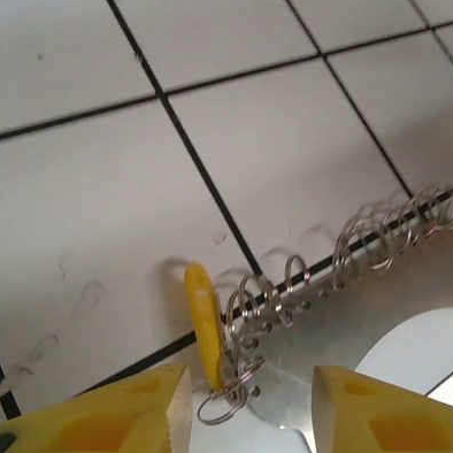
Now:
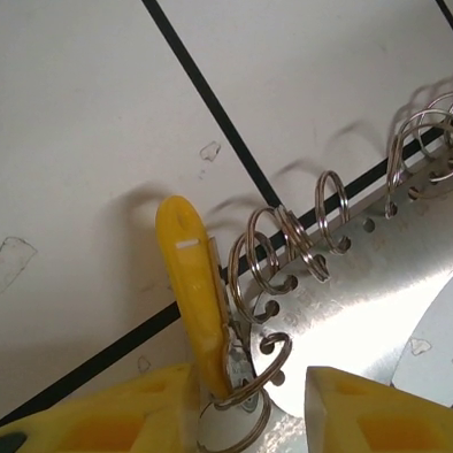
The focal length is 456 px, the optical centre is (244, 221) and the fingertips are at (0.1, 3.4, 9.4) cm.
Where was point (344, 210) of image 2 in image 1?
[306, 283]
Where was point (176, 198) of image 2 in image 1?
[196, 264]
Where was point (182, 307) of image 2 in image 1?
[197, 334]
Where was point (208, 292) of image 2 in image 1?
[213, 327]
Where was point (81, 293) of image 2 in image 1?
[132, 320]
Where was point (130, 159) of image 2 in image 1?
[169, 238]
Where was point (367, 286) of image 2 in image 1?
[321, 336]
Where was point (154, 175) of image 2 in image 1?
[183, 249]
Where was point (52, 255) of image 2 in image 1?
[115, 295]
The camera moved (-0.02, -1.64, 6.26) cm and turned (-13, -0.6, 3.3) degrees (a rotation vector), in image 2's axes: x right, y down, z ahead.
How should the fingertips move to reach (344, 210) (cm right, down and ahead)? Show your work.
Same point in image 1: (306, 283)
Lens distortion: small
Without the rotation = (306, 283) rotated by (13, 0.6, -3.3) degrees = (311, 175)
Shift in y = 175 - 210 = -35 px
Pixels from centre = 175 - 221 = -46 px
Depth = (focal length * move down - pixels from centre * move ahead) / shift = (456 * (-1.64) - (-46) * 6.26) / (-35) = (-747.84 - (-287.96)) / (-35) = -459.88 / (-35) = 13.1 cm
Right of the camera = (x - centre x) * depth / focal length = (344 - 244) * 13.1 / 456 = 2.9 cm
Down from the camera = (y - centre y) * depth / focal length = (210 - 221) * 13.1 / 456 = -0.3 cm
From the fingertips = (right, down, depth) - fingertips = (2.9, -0.3, 13.1) - (0.1, 3.4, 9.4) = (2.8, -3.7, 3.7) cm
Between the fingers? no
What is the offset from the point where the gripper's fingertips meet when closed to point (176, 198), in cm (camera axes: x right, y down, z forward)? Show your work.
Same point in image 1: (196, 264)
Lens distortion: small
Without the rotation = (196, 264) rotated by (13, 0.6, -3.3) degrees = (200, 163)
Shift in y = 163 - 198 = -35 px
Pixels from centre = 163 - 221 = -58 px
Depth = (focal length * move down - pixels from centre * move ahead) / shift = (456 * (-1.64) - (-58) * 6.26) / (-35) = (-747.84 - (-363.08)) / (-35) = -384.76 / (-35) = 11.0 cm
Right of the camera = (x - centre x) * depth / focal length = (176 - 244) * 11.0 / 456 = -1.6 cm
Down from the camera = (y - centre y) * depth / focal length = (198 - 221) * 11.0 / 456 = -0.6 cm
From the fingertips = (right, down, depth) - fingertips = (-1.6, -0.6, 11.0) - (0.1, 3.4, 9.4) = (-1.7, -4.0, 1.6) cm
Between the fingers? no
